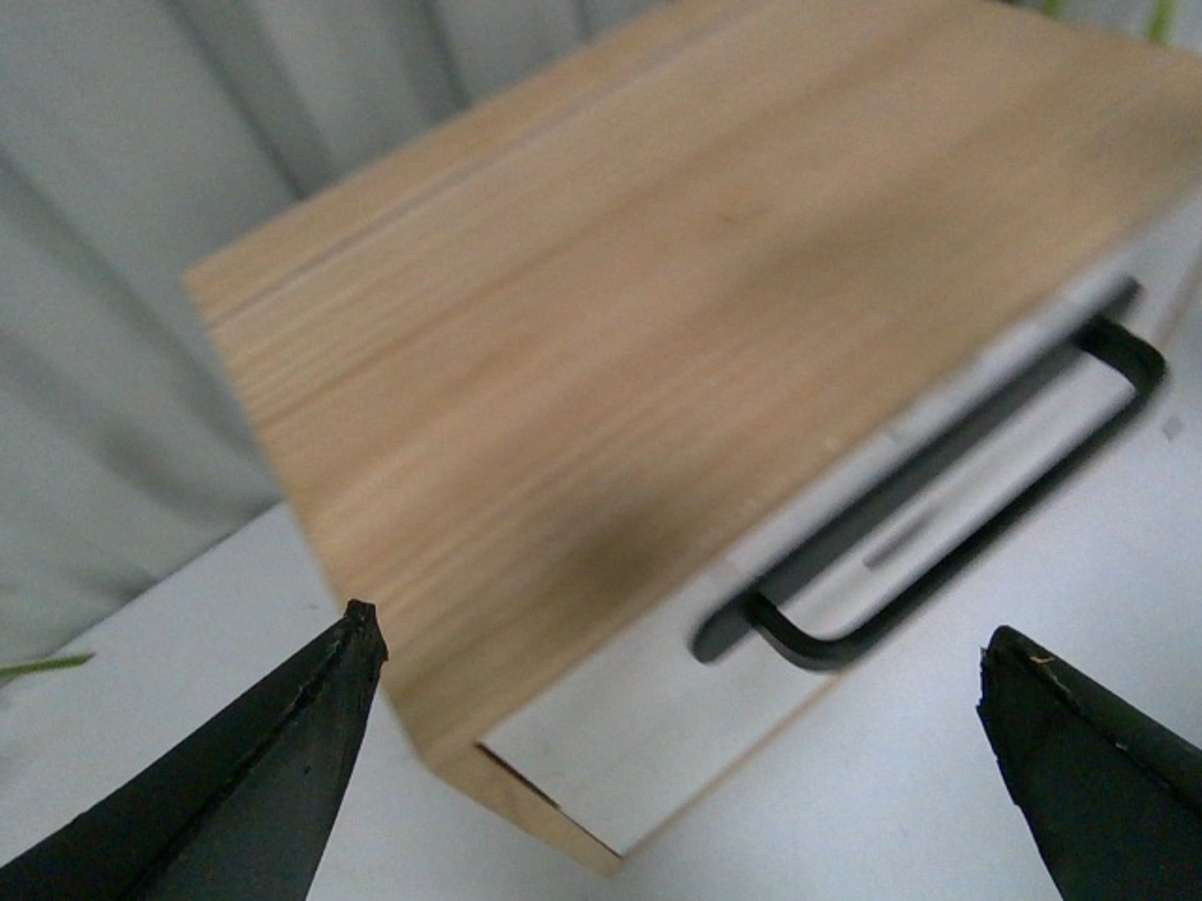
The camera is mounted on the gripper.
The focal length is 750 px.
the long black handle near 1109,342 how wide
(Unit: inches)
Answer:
1.3 inches
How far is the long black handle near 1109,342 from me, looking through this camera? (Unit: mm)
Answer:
257 millimeters
